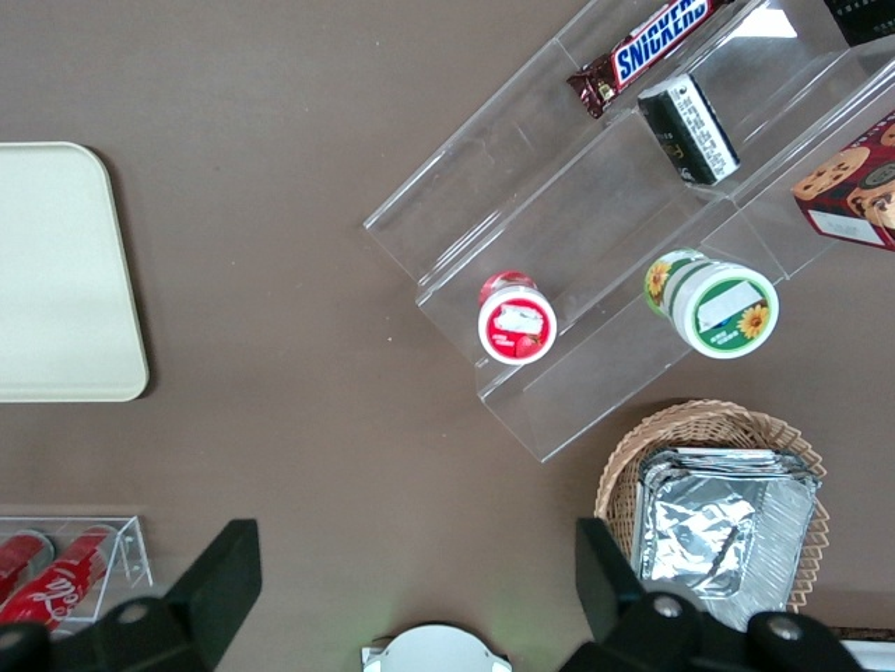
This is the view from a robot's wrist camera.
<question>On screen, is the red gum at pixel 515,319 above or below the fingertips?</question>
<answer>above</answer>
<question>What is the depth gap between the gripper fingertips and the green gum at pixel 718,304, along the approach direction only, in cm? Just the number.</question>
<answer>16.2</answer>
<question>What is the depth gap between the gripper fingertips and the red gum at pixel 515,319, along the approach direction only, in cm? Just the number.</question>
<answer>22.8</answer>
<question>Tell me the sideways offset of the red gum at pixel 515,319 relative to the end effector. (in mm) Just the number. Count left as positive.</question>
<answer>-51</answer>
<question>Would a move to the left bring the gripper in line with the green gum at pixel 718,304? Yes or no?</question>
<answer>no</answer>
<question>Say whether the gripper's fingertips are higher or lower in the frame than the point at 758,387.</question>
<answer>lower</answer>
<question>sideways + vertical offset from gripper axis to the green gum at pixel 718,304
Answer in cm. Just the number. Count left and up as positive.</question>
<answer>[-16.1, 5.2]</answer>
